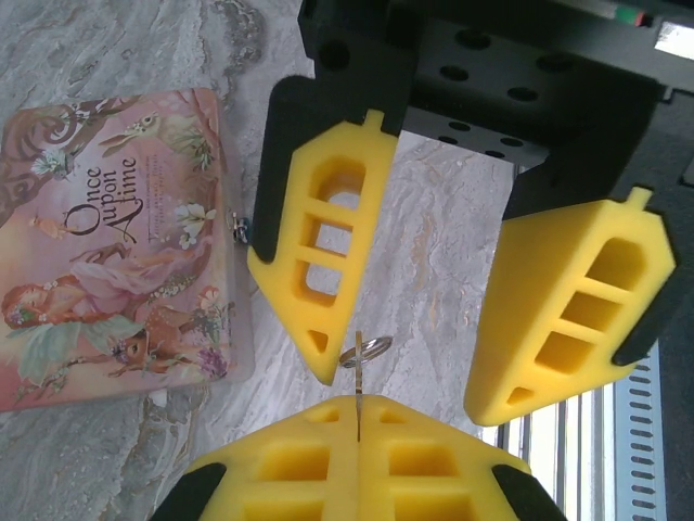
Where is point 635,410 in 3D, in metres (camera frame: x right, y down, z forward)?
(0.245, 0.129, 0.363)

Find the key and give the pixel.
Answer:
(358, 383)

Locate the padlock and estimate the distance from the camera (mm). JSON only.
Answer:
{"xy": [240, 227], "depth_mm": 354}

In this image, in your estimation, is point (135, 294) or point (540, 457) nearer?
point (135, 294)

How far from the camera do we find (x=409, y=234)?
16.17 inches

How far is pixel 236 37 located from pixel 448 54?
476 mm

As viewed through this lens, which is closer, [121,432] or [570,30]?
[570,30]

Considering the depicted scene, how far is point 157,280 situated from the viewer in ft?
1.019

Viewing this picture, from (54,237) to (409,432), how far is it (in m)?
0.346

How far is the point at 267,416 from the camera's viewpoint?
0.362 m

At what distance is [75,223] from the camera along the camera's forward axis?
324 mm

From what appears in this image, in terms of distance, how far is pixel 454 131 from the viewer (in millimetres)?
125

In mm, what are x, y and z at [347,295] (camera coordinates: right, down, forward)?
(-1, 8, 95)

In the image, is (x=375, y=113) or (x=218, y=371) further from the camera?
(x=218, y=371)

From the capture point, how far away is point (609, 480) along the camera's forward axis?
347 mm

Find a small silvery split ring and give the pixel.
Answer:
(367,350)

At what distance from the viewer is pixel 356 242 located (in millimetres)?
90

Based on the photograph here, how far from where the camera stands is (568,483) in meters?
0.347

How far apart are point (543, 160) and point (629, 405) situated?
0.340 meters

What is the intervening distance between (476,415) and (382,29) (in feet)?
0.298
